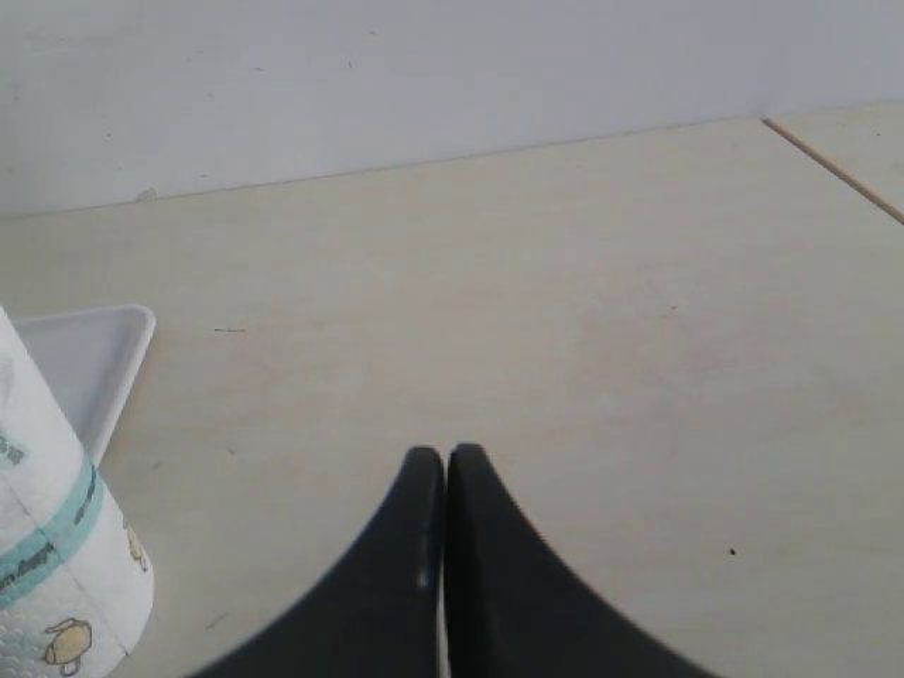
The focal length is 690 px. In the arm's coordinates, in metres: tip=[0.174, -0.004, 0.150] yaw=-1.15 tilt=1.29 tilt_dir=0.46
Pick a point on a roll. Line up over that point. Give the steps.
Roll: at (50, 543)
Going straight down, the gripper lands: below the image
Gap right in the image ≈ -0.154 m
Gap up in the image ≈ 0.074 m
Image right, in the arm's axes = (cos(yaw), sin(yaw)) = (cos(-1.15), sin(-1.15)) = (0.408, -0.913)
Image up, in the arm's axes = (-sin(yaw), cos(yaw)) = (0.913, 0.408)
Move = gap right × image right + gap up × image up = -0.154 × (0.408, -0.913) + 0.074 × (0.913, 0.408) = (0.005, 0.171) m
Target = tip + move = (0.174, -0.004) + (0.005, 0.171) = (0.179, 0.167) m
Distance to move = √(0.005² + 0.171²) = 0.171 m
Lined up before the move (within 0.02 m)? 0.171 ≥ 0.02, so no
